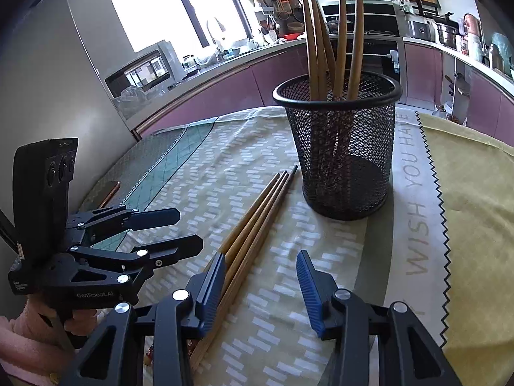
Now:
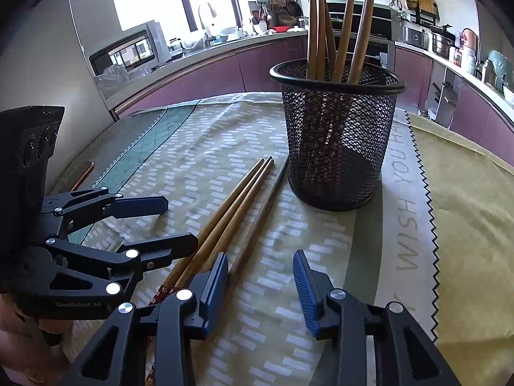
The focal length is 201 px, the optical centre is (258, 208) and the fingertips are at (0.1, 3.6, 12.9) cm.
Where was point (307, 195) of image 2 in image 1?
[320, 206]
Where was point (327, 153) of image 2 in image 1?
[335, 165]
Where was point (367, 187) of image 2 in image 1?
[376, 195]
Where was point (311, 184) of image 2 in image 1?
[323, 196]
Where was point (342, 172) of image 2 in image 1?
[351, 181]
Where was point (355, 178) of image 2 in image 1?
[364, 186]
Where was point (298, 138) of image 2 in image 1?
[306, 154]
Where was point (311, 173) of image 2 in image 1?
[321, 185]
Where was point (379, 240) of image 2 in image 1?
[389, 246]
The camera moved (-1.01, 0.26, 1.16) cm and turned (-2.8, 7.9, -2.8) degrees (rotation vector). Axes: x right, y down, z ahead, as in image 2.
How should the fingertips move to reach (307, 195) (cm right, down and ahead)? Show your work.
Same point in image 1: (320, 206)
Lens distortion: small
Without the rotation = (320, 206) rotated by (2.8, -7.9, 2.8) degrees = (291, 199)
Disparity in x = 291 - 307 = -16 px
Pixels from centre = 291 - 258 = 33 px
Depth = (focal length * move right - pixels from centre * move ahead) / disparity = (201 * (-1.01) - 33 * 1.16) / (-16) = (-203.01 - 38.28) / (-16) = -241.29 / (-16) = 15.1 cm
Right of the camera = (x - centre x) * depth / focal length = (307 - 258) * 15.1 / 201 = 3.7 cm
Down from the camera = (y - centre y) * depth / focal length = (195 - 208) * 15.1 / 201 = -1.0 cm
From the fingertips = (right, down, depth) - fingertips = (3.7, -1.0, 15.1) - (0.1, 3.6, 12.9) = (3.6, -4.6, 2.2) cm
Would closing now pinch that exact spot? no
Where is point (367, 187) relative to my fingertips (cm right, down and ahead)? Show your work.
Same point in image 1: (376, 195)
Lens distortion: too large to triangulate
Estimated depth: about 13.4 cm
Right of the camera: about 8.1 cm
Down from the camera: about -1.5 cm
From the fingertips = (right, down, depth) - fingertips = (8.1, -1.5, 13.4) - (0.1, 3.6, 12.9) = (8.0, -5.1, 0.5) cm
Would closing now pinch that exact spot? no
